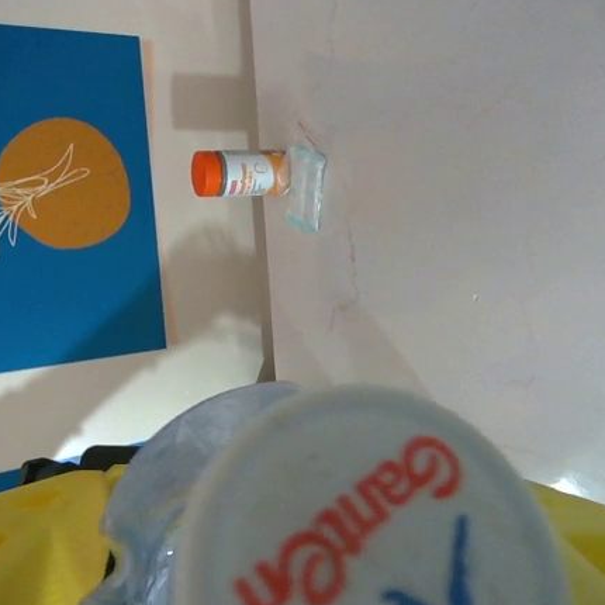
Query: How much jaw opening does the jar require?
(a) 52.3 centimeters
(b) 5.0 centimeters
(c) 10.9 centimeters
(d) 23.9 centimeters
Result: (b) 5.0 centimeters
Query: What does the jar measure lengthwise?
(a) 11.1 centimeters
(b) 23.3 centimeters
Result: (a) 11.1 centimeters
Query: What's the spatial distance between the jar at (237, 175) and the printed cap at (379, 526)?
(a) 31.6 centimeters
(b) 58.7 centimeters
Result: (b) 58.7 centimeters
